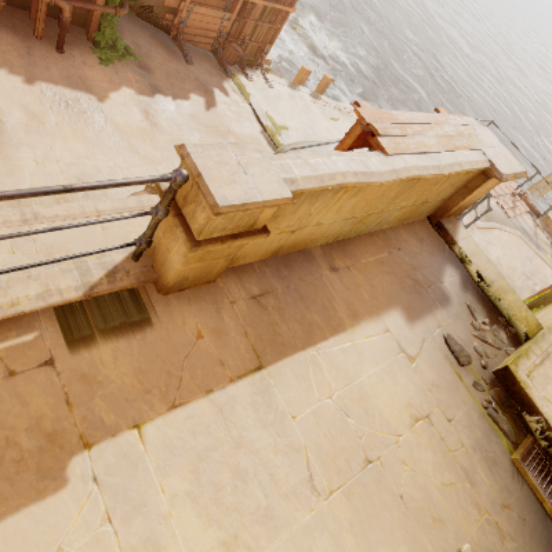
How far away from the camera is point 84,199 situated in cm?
917

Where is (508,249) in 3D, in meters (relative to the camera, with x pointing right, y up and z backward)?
(5.99, 0.74, -11.48)

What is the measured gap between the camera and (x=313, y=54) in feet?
95.1

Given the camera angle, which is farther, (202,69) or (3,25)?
(202,69)

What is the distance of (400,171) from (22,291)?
320 centimetres

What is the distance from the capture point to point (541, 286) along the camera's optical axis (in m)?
11.3

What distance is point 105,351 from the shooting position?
2.97 metres

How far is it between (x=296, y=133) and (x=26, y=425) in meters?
16.0

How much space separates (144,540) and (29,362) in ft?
3.99

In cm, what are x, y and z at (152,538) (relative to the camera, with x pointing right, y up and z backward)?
(-69, -145, -259)

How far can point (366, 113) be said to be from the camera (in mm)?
4259

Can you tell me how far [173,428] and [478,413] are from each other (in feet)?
10.2

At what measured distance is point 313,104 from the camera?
20.3m

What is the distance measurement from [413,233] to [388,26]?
46600 mm

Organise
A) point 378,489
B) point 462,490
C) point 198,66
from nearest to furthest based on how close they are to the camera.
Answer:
point 378,489 < point 462,490 < point 198,66

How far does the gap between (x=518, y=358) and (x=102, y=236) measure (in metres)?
6.33

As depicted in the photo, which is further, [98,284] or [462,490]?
[462,490]

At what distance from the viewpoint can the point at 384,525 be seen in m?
3.37

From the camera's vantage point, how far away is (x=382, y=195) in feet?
14.1

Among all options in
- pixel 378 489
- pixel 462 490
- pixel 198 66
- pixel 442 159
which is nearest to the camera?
pixel 378 489

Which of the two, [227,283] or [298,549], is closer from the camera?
[298,549]

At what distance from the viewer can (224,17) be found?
15056 mm

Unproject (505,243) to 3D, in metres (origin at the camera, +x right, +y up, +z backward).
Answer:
(5.98, 0.89, -11.58)
